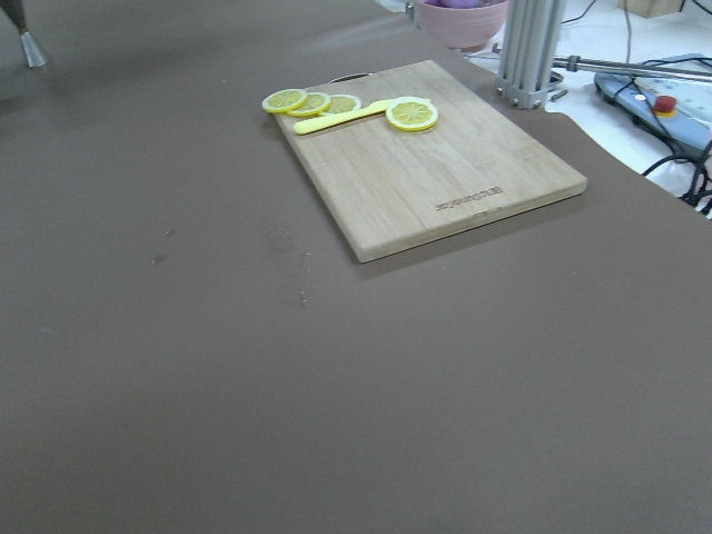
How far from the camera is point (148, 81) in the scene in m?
0.759

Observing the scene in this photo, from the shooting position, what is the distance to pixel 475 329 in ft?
1.299

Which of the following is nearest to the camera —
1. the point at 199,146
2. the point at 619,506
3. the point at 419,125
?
the point at 619,506

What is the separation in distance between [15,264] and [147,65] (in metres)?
0.452

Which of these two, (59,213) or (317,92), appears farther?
(317,92)

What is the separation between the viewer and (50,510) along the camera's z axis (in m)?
0.312

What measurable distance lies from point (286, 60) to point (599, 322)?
24.01 inches

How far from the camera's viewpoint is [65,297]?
44.3 cm

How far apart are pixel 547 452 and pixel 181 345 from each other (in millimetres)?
273

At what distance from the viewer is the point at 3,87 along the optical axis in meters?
0.775

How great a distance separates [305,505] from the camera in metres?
0.307

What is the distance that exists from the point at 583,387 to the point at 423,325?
12.0 cm

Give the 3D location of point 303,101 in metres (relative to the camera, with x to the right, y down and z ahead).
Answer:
(-0.066, -0.200, 0.630)

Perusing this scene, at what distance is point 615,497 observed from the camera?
0.301 meters

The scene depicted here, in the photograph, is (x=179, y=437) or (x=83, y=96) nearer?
(x=179, y=437)

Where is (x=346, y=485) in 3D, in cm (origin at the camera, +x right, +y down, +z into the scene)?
(-0.7, 13.5, 31.4)

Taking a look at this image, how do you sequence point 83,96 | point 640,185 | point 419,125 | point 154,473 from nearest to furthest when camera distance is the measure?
point 154,473, point 640,185, point 419,125, point 83,96

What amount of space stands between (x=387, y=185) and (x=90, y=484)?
1.145ft

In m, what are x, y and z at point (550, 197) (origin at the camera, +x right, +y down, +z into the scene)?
(0.184, -0.065, 0.492)

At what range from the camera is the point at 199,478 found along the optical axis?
0.322 meters

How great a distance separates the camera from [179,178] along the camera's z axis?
56.8cm

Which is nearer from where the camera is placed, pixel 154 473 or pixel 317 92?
pixel 154 473

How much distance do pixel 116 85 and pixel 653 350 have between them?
2.503 feet
